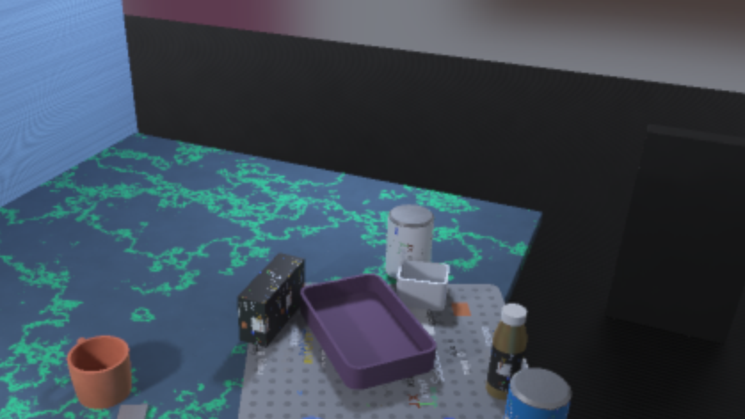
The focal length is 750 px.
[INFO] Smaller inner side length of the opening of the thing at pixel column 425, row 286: 54mm
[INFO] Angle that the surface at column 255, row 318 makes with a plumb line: 0°
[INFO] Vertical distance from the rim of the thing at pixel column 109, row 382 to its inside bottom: 59mm
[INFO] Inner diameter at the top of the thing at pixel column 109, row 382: 69mm
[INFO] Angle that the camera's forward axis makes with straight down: 62°
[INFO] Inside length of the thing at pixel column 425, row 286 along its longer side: 70mm
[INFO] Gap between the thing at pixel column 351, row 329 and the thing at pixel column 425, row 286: 14mm
